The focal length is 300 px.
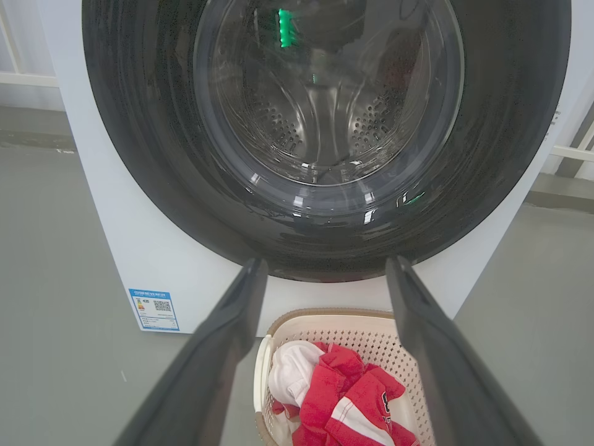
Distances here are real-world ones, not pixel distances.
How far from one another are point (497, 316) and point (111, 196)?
94.0 centimetres

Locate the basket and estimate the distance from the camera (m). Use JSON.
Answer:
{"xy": [338, 327], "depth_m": 0.572}

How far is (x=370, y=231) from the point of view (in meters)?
0.445

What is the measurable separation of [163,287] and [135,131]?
11.66 inches

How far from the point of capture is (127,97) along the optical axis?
33.1cm

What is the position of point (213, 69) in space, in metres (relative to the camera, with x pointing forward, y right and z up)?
(0.381, -0.100, 0.185)

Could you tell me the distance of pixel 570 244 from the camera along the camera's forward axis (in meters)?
1.164

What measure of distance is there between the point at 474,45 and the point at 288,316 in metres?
0.467

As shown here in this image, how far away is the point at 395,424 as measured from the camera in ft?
1.538

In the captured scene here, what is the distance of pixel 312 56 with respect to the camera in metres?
0.387

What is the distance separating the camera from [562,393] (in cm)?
61.2

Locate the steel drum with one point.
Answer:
(326, 118)

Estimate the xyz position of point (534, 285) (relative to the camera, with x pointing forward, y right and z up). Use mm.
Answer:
(923, 791, -209)

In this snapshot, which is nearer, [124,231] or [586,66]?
[586,66]

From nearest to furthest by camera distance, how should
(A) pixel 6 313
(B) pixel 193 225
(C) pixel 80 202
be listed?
1. (B) pixel 193 225
2. (A) pixel 6 313
3. (C) pixel 80 202

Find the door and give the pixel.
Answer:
(140, 155)

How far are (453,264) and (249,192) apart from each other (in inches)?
13.69

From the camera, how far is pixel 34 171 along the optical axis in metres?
1.027

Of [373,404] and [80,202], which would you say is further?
[80,202]

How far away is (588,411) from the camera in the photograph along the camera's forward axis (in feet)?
1.905
